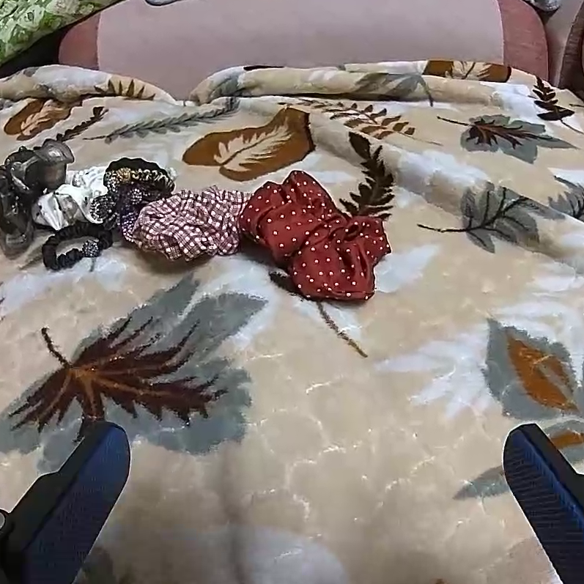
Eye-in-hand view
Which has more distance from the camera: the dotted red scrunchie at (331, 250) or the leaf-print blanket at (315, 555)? The dotted red scrunchie.
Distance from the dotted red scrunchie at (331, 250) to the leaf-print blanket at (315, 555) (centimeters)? 17cm.
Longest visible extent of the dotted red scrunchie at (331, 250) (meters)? 0.09m.
